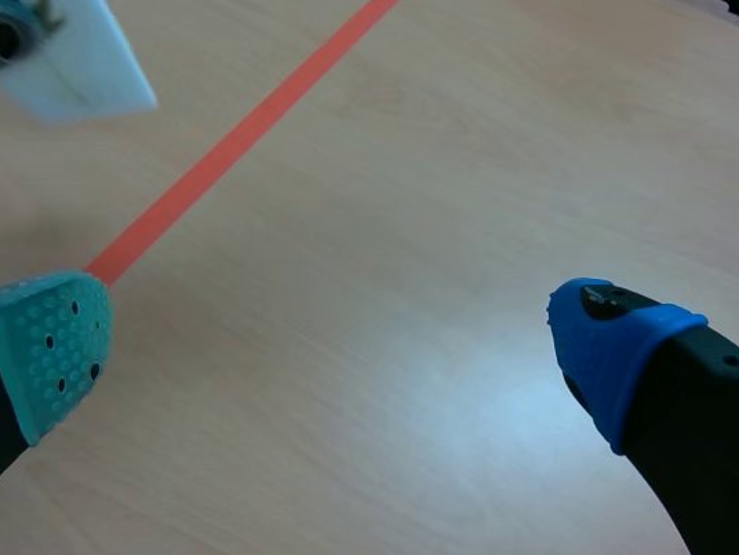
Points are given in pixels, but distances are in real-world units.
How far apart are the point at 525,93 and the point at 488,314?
209mm

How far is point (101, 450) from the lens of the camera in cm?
27.5

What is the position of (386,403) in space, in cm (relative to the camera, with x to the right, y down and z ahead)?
(1.0, 7.0, 30.0)

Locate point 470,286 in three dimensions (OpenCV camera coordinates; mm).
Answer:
(64, 6, 343)

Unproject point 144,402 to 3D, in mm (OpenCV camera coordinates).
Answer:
(-121, 67, 289)

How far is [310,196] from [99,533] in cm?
22.7

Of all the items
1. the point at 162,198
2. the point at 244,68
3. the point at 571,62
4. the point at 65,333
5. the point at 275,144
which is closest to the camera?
the point at 65,333

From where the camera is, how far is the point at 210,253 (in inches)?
13.31

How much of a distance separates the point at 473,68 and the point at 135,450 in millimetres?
375

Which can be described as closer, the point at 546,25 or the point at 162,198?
the point at 162,198

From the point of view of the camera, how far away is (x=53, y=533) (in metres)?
0.254

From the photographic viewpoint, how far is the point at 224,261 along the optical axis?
336mm

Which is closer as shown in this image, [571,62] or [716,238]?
[716,238]

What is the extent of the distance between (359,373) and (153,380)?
0.113 m

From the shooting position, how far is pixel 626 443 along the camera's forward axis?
95mm

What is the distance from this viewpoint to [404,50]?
45.1 centimetres

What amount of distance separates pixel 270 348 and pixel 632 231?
0.859 feet

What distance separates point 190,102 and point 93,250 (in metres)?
0.137

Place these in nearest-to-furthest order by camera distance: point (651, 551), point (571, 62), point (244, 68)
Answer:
point (651, 551) → point (244, 68) → point (571, 62)

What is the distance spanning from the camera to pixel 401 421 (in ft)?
0.971

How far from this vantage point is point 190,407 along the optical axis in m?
0.289

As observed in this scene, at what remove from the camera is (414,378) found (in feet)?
1.014

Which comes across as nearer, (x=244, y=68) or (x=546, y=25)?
(x=244, y=68)
